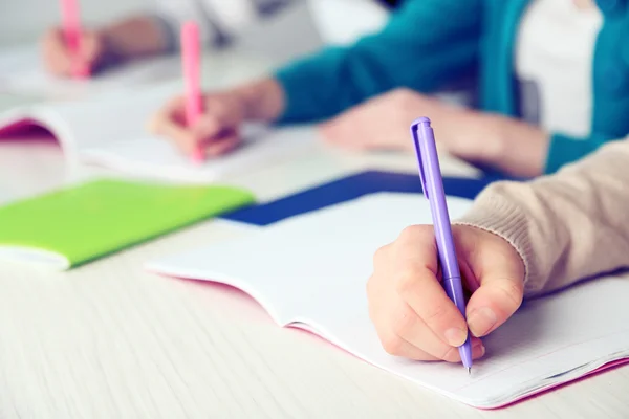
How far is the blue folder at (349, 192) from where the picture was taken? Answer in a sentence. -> I'd estimate 92.5 centimeters.
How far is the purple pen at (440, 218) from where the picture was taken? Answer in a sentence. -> I'd estimate 68.8 centimeters.
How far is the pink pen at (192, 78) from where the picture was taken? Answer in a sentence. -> I'd estimate 103.0 centimeters.
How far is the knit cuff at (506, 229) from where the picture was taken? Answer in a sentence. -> I'd estimate 73.2 centimeters.
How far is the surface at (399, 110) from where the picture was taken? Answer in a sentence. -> I'd estimate 105.2 centimeters.
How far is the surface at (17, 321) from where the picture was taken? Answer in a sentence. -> I'd estimate 75.6 centimeters.
